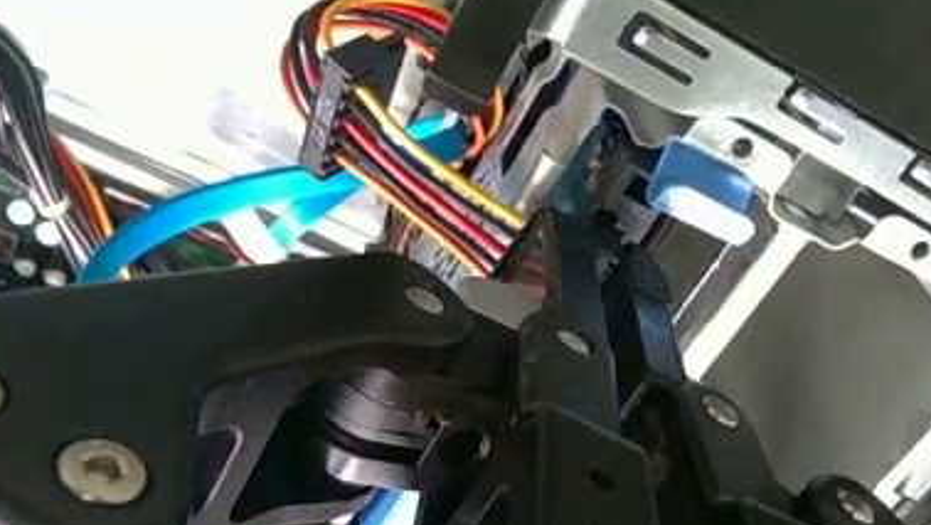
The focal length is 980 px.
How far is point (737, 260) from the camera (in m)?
0.16
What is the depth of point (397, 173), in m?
0.15
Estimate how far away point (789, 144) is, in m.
0.15
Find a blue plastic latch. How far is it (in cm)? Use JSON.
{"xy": [695, 188], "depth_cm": 14.5}
